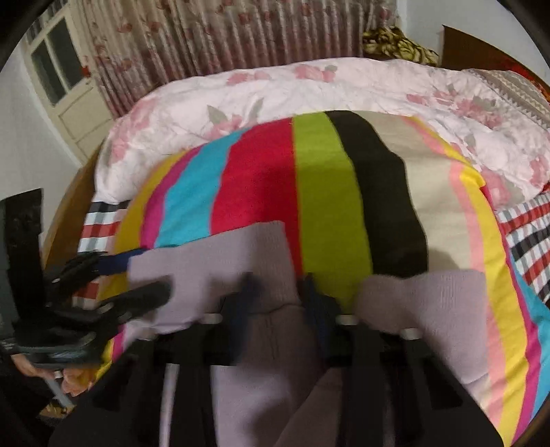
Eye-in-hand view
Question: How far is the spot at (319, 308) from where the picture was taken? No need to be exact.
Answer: About 9cm

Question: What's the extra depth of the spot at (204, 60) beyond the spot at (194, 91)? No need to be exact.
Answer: About 69cm

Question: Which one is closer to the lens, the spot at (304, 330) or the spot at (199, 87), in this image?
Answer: The spot at (304, 330)

